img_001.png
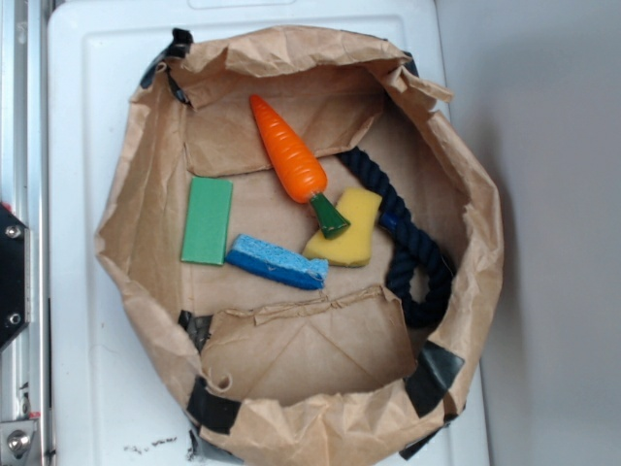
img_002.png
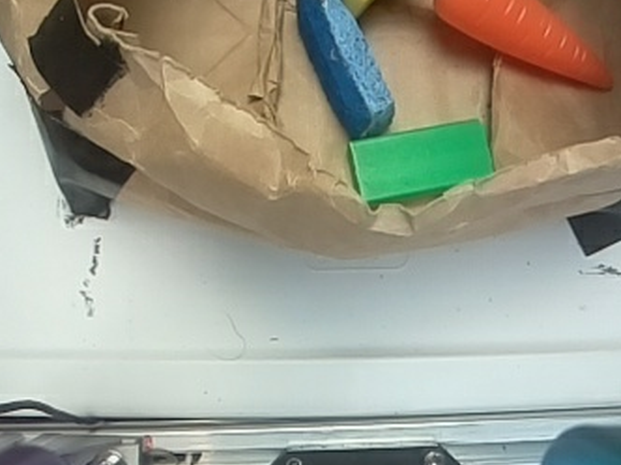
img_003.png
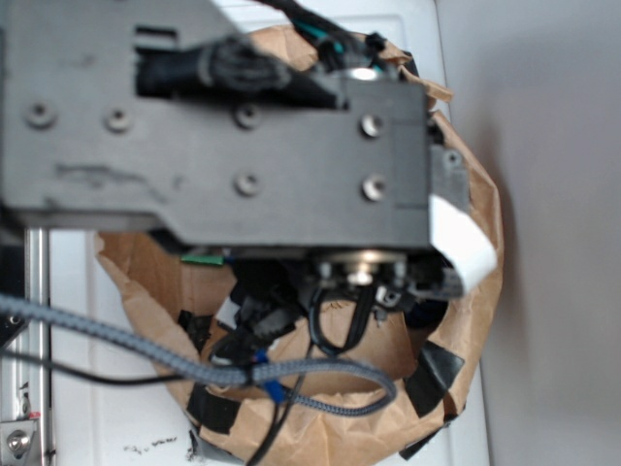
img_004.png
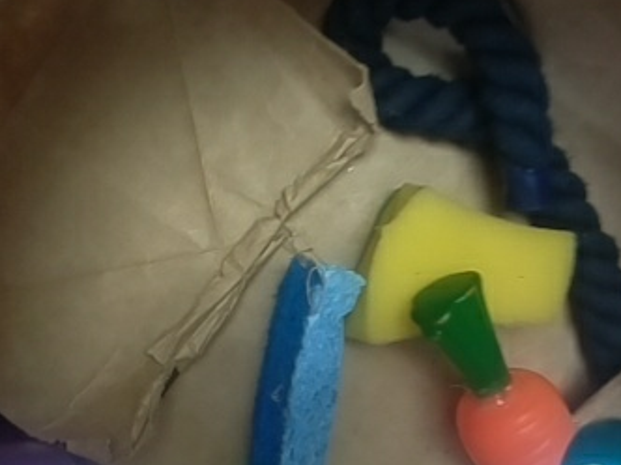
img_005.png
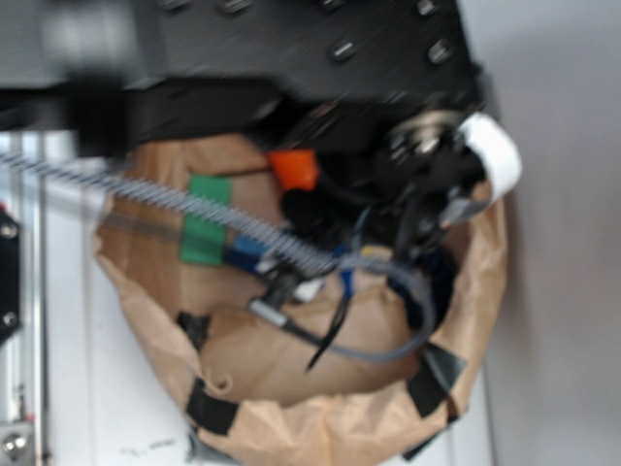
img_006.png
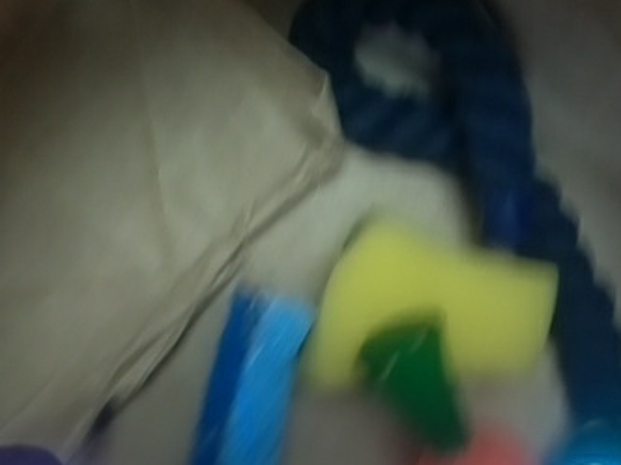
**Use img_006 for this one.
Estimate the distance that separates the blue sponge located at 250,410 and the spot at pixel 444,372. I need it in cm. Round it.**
roughly 5 centimeters

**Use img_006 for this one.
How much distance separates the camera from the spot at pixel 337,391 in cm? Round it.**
It's about 17 centimeters away.

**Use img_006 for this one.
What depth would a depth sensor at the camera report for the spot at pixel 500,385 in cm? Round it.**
Maybe 17 centimeters.

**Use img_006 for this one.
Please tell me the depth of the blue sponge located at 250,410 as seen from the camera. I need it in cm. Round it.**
Close to 14 centimeters.

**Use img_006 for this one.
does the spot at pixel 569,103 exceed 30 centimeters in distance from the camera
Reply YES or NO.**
NO

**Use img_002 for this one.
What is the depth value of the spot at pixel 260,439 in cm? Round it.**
27 centimeters, roughly.

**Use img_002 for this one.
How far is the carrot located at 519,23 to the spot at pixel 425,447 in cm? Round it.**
Roughly 18 centimeters in a straight line.

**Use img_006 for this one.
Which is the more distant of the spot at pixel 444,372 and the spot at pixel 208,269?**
The spot at pixel 208,269 is further away.

